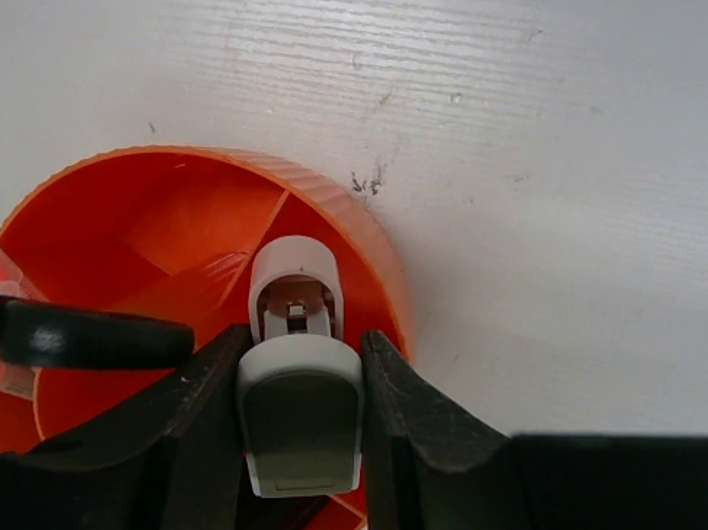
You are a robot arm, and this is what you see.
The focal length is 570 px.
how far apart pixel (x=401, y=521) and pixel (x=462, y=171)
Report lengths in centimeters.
That's roughly 19.0 centimeters.
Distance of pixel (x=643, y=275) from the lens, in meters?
Roughly 0.241 meters from the viewpoint.
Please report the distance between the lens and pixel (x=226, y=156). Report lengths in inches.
Maybe 6.4 inches.
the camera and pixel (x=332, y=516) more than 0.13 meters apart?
yep
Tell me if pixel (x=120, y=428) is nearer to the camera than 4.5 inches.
yep
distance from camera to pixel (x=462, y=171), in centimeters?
Maybe 24.3 centimeters.
